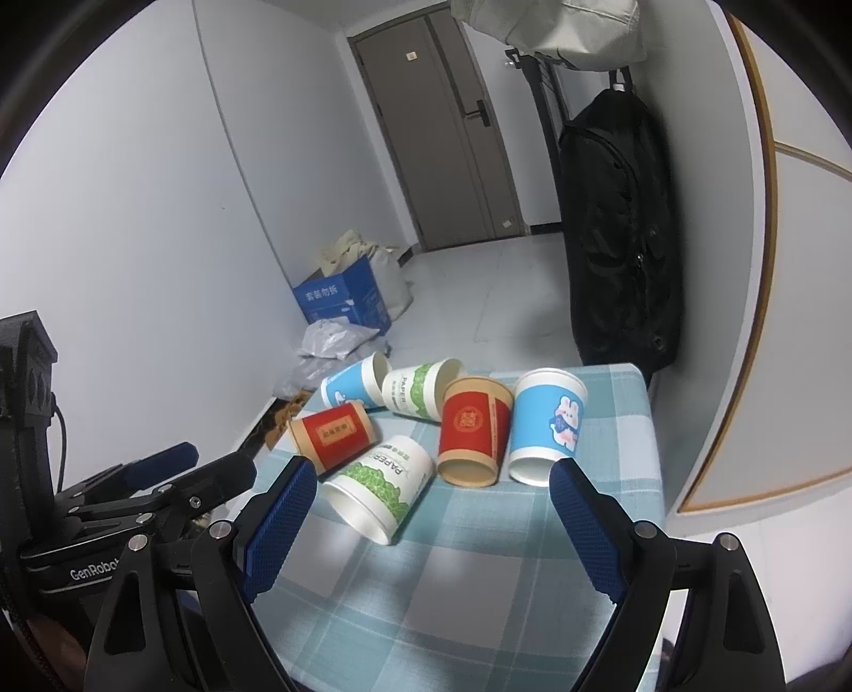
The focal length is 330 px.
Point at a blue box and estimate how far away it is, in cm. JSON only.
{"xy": [350, 294], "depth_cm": 127.3}
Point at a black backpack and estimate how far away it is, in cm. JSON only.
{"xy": [619, 214], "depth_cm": 29.9}
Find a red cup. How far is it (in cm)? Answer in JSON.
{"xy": [333, 436], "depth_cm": 31.3}
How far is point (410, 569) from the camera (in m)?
0.22
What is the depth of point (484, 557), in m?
0.22
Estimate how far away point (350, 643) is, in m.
0.17
